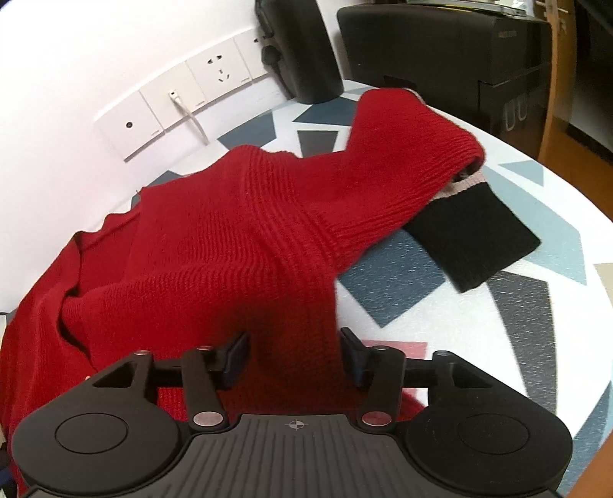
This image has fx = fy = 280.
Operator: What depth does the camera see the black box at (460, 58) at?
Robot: 9.3in from the camera.
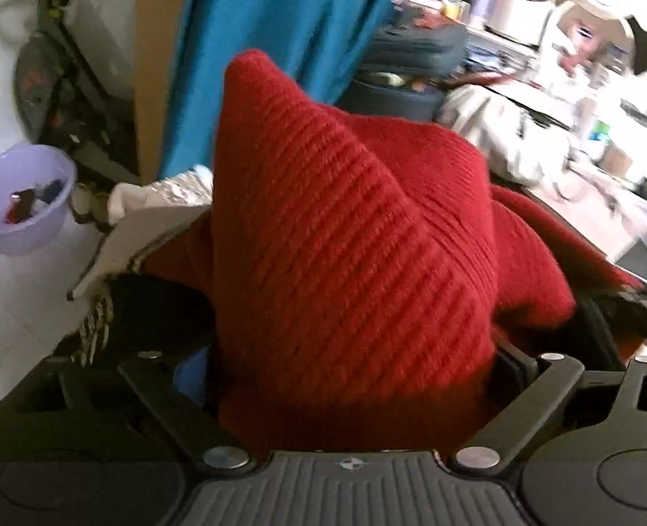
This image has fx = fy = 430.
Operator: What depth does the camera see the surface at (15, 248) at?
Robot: 45.1in from the camera.
